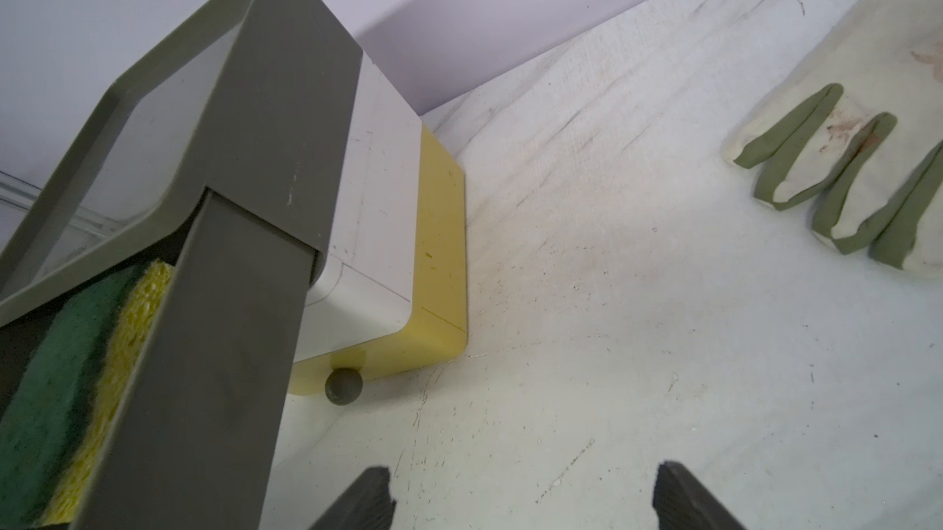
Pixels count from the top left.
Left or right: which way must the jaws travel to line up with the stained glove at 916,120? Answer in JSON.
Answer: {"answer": "right"}
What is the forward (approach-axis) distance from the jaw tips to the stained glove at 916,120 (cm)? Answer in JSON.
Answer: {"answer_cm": 18.7}
